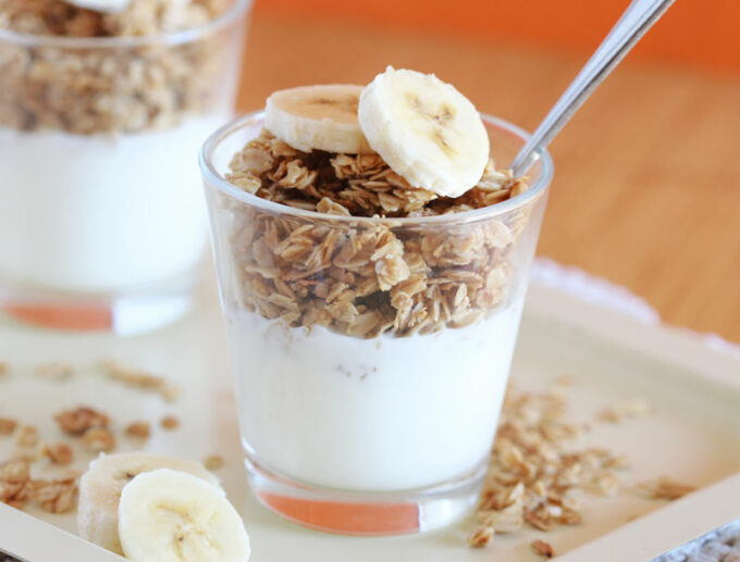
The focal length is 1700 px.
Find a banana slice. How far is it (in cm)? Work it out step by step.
Pixel: (110, 491)
Endpoints: (77, 520), (182, 459)
Span in the image = √((182 − 77)² + (520 − 459)²) = 121 px
True span ≈ 2.8 cm
Depth = focal length × true span ÷ span in the image = 1700 × 2.8 ÷ 121 = 39.3 cm
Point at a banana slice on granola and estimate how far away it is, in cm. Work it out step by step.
Pixel: (424, 130)
Endpoints: (370, 83), (479, 179)
Span in the image = √((479 − 370)² + (179 − 83)²) = 145 px
True span ≈ 3.3 cm
Depth = focal length × true span ÷ span in the image = 1700 × 3.3 ÷ 145 = 38.7 cm
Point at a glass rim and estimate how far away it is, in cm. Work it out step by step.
Pixel: (394, 221)
Endpoints: (201, 172), (541, 191)
Span in the image = √((541 − 201)² + (191 − 172)²) = 341 px
True span ≈ 7.8 cm
Depth = focal length × true span ÷ span in the image = 1700 × 7.8 ÷ 341 = 38.9 cm
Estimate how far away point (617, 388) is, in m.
0.491
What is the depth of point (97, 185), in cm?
50.4
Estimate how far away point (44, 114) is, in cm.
48.8
